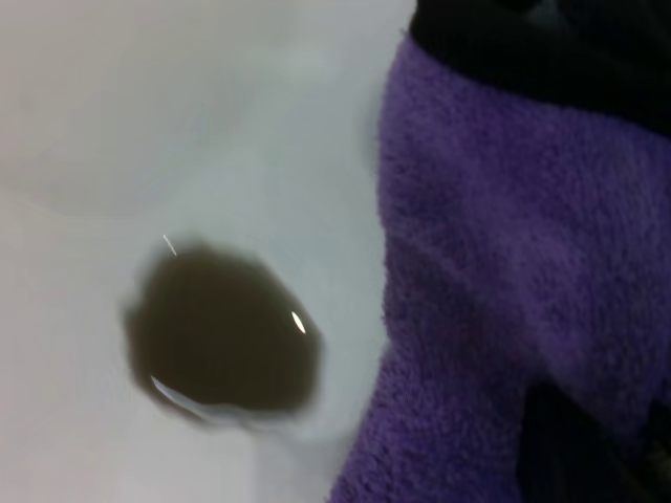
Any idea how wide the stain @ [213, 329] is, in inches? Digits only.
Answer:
1.6
